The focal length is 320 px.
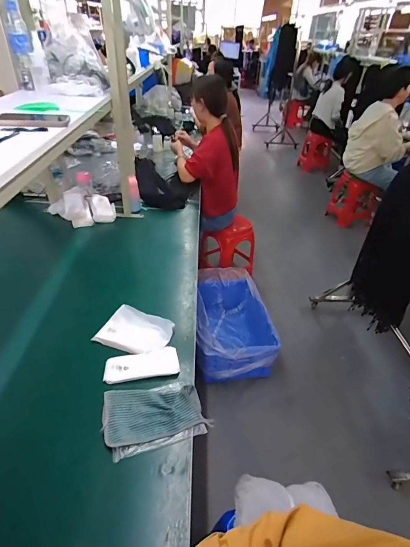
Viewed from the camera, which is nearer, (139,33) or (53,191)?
(53,191)

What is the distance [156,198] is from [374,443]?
157.2cm

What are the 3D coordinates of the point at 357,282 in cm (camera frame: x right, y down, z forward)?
(89.9, 5.9, 186.2)

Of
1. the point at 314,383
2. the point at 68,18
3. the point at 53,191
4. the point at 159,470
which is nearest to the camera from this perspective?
the point at 159,470

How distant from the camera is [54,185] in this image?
1.421 metres

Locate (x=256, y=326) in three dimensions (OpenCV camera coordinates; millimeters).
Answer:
(310, 322, 1859)

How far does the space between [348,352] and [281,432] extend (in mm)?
584

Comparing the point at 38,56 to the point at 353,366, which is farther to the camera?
the point at 353,366

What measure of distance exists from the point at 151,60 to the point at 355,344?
2129 millimetres

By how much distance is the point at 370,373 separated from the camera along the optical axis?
1.524 meters

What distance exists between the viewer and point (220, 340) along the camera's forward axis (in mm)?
1905

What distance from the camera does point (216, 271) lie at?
77.47 inches

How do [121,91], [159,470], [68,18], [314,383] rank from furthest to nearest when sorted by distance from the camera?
[314,383] → [121,91] → [68,18] → [159,470]

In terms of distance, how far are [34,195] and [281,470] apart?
184.3 centimetres

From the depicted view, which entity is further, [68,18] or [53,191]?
[53,191]

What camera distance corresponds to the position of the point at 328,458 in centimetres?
142.2

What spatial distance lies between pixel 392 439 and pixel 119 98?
1821 mm

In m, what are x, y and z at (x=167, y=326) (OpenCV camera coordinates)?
(-0.109, 0.161, 0.920)

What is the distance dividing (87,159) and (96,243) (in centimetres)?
98.2

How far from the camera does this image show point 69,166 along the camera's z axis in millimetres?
2014

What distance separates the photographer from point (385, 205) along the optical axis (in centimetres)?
153.6

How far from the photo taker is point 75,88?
1.156 metres

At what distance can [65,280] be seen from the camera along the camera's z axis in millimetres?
1208
